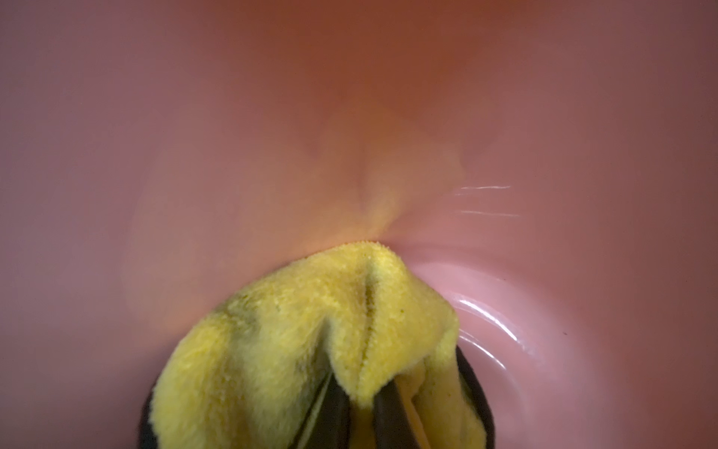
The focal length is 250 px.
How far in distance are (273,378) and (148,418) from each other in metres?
0.04

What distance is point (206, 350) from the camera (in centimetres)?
8.6

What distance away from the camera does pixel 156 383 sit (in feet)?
0.28

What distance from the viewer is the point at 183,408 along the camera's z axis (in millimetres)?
77

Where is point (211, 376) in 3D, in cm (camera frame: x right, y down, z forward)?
(-4.8, 4.7, 8.3)

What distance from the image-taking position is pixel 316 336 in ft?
0.29

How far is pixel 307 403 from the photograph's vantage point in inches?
3.58

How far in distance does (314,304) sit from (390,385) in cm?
3.5

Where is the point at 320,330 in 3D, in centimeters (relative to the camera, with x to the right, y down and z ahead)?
(-1.3, 3.5, 8.9)

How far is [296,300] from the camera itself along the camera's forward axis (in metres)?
0.09

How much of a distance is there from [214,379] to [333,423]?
0.04 m

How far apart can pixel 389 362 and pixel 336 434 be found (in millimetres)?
25

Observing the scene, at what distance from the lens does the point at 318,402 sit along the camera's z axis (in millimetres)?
79

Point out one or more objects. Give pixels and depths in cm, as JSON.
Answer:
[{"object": "yellow fluffy microfibre cloth", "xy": [310, 318], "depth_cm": 8.9}]

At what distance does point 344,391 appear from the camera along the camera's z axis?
7.8cm
